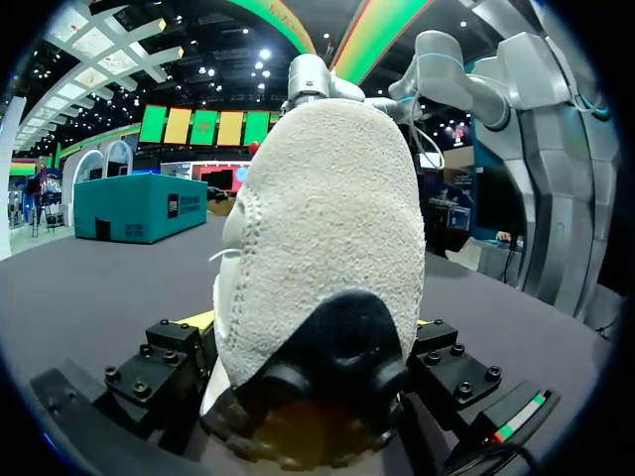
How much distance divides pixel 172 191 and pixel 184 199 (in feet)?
0.235

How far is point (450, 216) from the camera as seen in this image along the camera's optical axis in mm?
3782

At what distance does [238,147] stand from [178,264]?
5.153 metres

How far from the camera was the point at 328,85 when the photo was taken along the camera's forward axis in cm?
39.8

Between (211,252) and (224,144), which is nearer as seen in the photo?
(211,252)

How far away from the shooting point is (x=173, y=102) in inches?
154.45

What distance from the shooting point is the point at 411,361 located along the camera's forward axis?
64 mm

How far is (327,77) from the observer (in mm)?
398

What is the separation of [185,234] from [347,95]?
0.526 meters

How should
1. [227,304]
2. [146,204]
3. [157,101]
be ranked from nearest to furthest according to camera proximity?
[227,304]
[146,204]
[157,101]

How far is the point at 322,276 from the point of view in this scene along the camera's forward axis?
2.02 inches

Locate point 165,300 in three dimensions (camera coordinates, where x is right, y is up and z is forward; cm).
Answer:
(-13.5, -5.9, 15.5)

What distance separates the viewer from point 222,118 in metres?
4.383

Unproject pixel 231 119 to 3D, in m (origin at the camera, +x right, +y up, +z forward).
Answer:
(-1.988, 2.976, 4.434)

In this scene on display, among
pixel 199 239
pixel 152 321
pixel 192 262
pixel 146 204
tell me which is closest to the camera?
pixel 152 321

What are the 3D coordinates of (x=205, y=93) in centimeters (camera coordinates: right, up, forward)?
(-279.4, 384.2, 412.0)

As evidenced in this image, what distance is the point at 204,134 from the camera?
436.3 centimetres

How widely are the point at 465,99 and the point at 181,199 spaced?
748 mm

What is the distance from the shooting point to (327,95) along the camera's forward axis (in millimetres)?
376

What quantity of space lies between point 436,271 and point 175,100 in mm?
6539

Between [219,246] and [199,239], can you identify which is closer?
[219,246]

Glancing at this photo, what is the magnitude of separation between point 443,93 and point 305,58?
1.145 feet

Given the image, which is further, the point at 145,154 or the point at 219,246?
the point at 145,154
